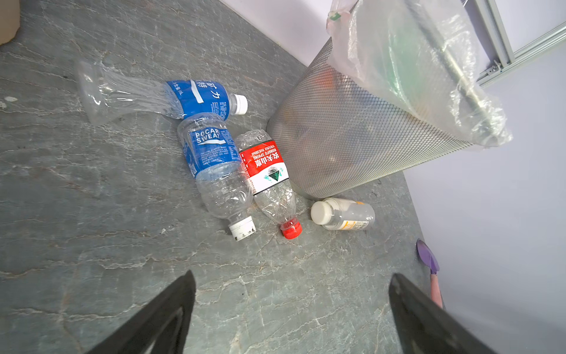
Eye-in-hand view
Input: With y measured downward from the top of the image, whose center has the lower y number, the crushed Pocari Sweat bottle located at 209,146 or the white-capped bottle located at 340,214?
Output: the crushed Pocari Sweat bottle
Input: Suppose the gripper picks items starting from the bottom of the frame and working up. Which of the crushed Pocari Sweat bottle located at 209,146 or the white-capped bottle located at 340,214 does it pick second?
Output: the crushed Pocari Sweat bottle
Input: Would a person facing the camera see the white-capped bottle located at 340,214 to the left of the crushed Pocari Sweat bottle located at 209,146?
Output: yes
Input: If someone said the white-capped bottle located at 340,214 is nearer the camera than the crushed Pocari Sweat bottle located at 209,146, would they be right or wrong?
Output: wrong
Input: To set a block down between the crushed Pocari Sweat bottle located at 209,146 and the white-capped bottle located at 340,214 in the image, which side of the white-capped bottle located at 340,214 should it go on, right or left?
Output: left
